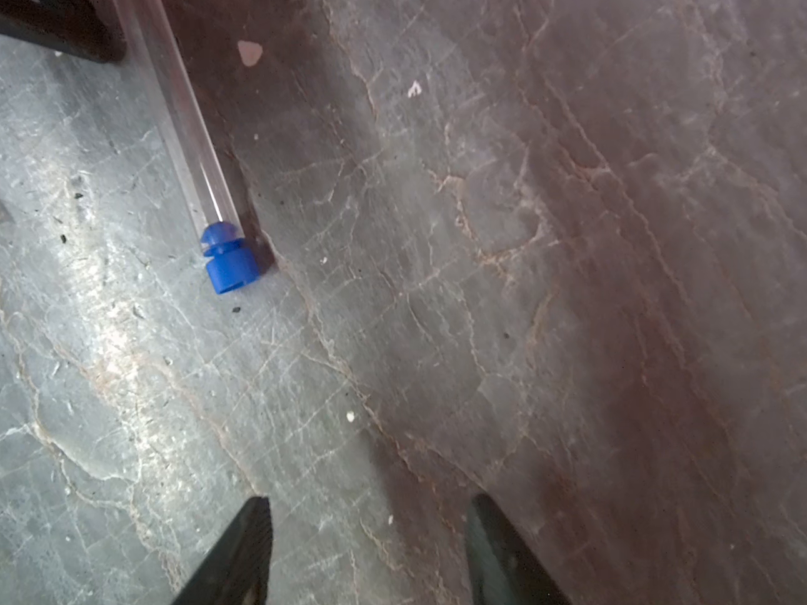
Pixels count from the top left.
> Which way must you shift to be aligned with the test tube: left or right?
Left.
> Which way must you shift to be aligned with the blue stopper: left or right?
Left.
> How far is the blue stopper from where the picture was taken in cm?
Roughly 13.8 centimetres.
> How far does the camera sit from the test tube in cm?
Roughly 14.6 centimetres.
